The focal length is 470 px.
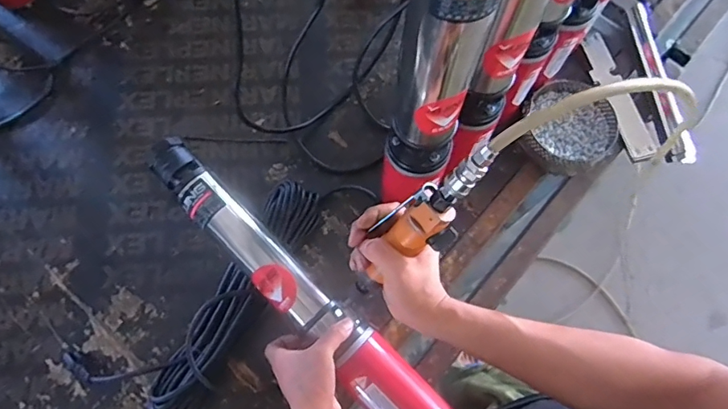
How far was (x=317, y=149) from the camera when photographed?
72.5 centimetres

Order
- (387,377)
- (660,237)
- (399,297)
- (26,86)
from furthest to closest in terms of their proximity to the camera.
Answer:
(660,237) → (26,86) → (387,377) → (399,297)

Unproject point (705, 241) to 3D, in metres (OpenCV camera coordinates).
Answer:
(1.160, 0.128, 1.569)

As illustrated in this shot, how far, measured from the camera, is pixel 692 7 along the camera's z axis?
1671mm

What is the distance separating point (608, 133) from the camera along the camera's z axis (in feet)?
2.38

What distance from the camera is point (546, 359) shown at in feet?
1.39

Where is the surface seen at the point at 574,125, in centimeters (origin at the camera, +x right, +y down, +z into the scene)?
(33.2, -12.2, 73.9)

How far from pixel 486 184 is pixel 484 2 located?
43.0 cm

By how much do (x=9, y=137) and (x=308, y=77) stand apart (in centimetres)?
46.6

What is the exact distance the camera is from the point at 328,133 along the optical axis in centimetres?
73.7

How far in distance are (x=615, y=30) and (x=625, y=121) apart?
0.19 m

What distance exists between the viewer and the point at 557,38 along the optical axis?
0.61 meters

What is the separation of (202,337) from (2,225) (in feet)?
1.15

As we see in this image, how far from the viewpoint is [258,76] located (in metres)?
0.76

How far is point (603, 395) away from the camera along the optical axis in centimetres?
40.2

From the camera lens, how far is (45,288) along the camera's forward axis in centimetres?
64.4

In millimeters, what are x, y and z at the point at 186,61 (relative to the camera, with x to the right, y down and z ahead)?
(-288, -232, 779)

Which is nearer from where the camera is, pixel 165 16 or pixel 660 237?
pixel 165 16

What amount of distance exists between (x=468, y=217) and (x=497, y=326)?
11.11 inches

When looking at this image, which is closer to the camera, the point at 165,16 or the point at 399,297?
the point at 399,297

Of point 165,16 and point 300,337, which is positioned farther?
point 165,16

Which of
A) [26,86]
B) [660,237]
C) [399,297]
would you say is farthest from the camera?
[660,237]

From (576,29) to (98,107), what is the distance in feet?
2.32
